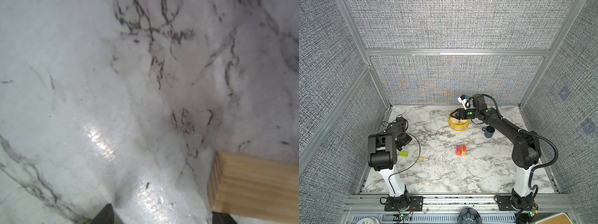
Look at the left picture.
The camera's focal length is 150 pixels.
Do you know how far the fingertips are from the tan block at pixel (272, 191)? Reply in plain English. 2.5 inches away.
